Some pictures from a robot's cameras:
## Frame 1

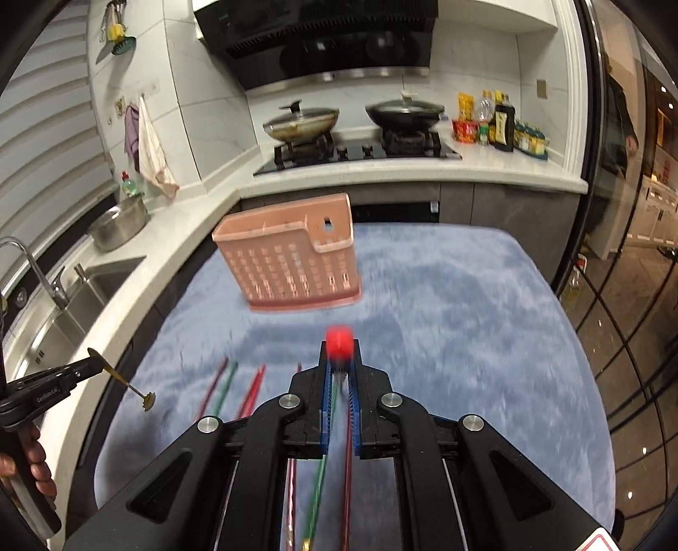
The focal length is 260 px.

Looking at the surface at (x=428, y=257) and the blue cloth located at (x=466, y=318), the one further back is the surface at (x=428, y=257).
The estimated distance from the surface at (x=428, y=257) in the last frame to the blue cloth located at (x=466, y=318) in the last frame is 6.0 inches.
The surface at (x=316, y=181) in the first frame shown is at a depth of 30.9 inches.
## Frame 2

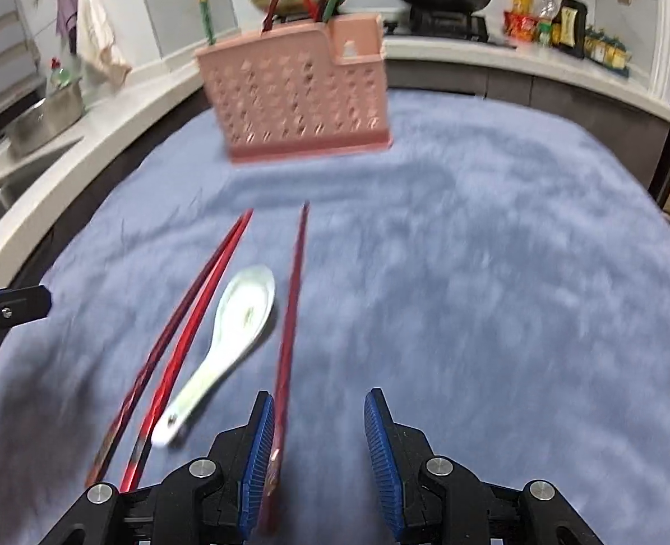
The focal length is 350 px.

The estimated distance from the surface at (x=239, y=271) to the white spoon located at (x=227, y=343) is 2.6 inches.
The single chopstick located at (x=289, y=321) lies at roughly 8.2 inches from the camera.
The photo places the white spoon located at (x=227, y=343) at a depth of 7.7 inches.
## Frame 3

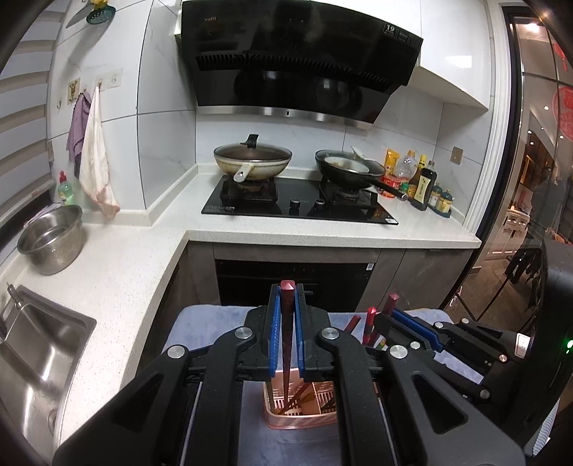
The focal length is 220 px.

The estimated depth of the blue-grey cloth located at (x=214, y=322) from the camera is 17.1 inches.
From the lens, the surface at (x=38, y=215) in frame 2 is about 13.0 inches away.
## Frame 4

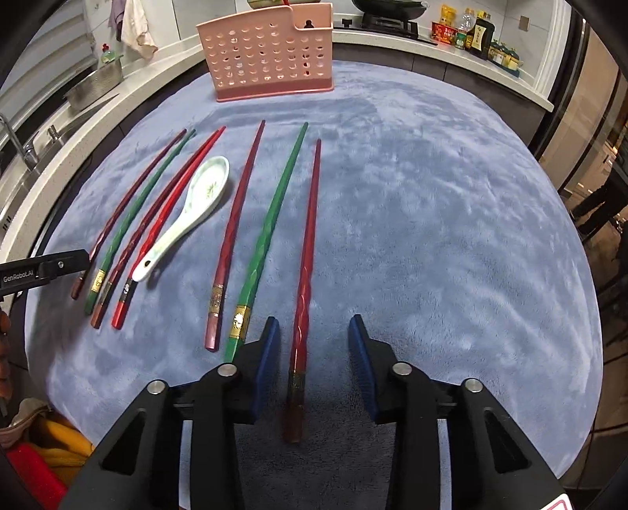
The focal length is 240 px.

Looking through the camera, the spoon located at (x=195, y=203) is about 6.9 inches away.
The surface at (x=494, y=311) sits 5.0 inches from the camera.
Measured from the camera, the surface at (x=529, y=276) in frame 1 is 14.6 inches away.
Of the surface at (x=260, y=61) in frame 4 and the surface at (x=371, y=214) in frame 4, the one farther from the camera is the surface at (x=260, y=61) in frame 4.
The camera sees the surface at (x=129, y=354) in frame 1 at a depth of 14.7 inches.
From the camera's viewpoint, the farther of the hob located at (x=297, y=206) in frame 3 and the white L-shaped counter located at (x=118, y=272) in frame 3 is the hob.
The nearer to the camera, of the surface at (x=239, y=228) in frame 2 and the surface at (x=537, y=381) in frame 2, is the surface at (x=537, y=381) in frame 2.
